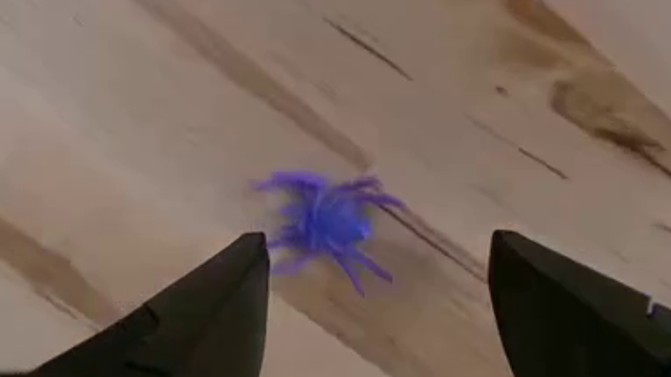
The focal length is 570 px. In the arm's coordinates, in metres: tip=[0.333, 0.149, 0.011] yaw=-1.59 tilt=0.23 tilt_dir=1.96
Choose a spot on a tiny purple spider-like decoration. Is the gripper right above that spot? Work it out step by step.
Tiny purple spider-like decoration: pixel (326, 223)
Going straight down, the gripper lands at: (396, 213)
Error right in the image ≈ -0.016 m
Error up in the image ≈ -0.003 m
Image right, in the arm's axes = (cos(yaw), sin(yaw)) = (cos(-1.59), sin(-1.59)) = (-0.019, -1.000)
Image up, in the arm's axes = (-sin(yaw), cos(yaw)) = (1.000, -0.019)
Move = error right × image right + error up × image up = -0.016 × (-0.019, -1.000) + (-0.003) × (1.000, -0.019) = (-0.003, 0.016) m
New position = tip + move = (0.333, 0.149) + (-0.003, 0.016) = (0.330, 0.165) m
Distance to move = √((-0.003)² + 0.016²) = 0.016 m
Lined up (within 0.02 m)? 0.016 < 0.02, so yes
